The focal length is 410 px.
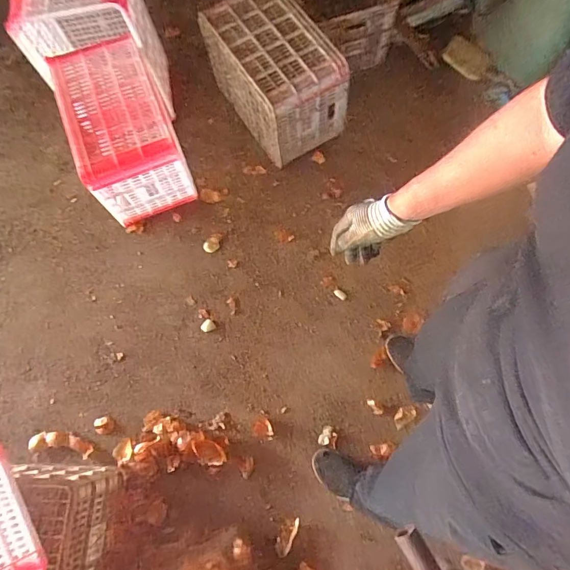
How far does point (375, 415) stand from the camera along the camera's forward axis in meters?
1.296

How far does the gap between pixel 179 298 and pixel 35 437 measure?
0.630m

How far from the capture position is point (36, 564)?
939 millimetres

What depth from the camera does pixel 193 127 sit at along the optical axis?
163.7 centimetres

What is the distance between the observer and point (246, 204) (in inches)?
61.41

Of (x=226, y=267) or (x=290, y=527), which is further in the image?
(x=226, y=267)

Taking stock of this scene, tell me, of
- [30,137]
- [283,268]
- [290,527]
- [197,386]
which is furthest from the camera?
[30,137]

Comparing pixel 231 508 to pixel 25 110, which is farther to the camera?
pixel 25 110

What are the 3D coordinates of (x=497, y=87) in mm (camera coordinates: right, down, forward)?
(940, -877, 1792)

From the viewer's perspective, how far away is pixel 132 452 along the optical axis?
126.2 centimetres

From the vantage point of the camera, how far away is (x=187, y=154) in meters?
1.632

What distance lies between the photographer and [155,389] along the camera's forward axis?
4.459ft

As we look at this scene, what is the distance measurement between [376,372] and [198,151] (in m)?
1.106

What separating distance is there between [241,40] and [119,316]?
41.88 inches

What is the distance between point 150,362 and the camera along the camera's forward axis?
4.562 ft

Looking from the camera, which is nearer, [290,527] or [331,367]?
[290,527]

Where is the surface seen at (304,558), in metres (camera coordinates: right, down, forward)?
(0.057, 0.785, 1.169)

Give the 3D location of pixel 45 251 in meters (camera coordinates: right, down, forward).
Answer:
(-0.891, -0.125, 1.516)

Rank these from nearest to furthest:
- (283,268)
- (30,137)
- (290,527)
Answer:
1. (290,527)
2. (283,268)
3. (30,137)

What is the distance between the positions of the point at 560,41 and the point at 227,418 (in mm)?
1766

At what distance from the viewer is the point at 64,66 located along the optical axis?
1.325 m

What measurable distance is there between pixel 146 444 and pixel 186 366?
0.265m

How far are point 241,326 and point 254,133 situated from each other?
2.573 feet
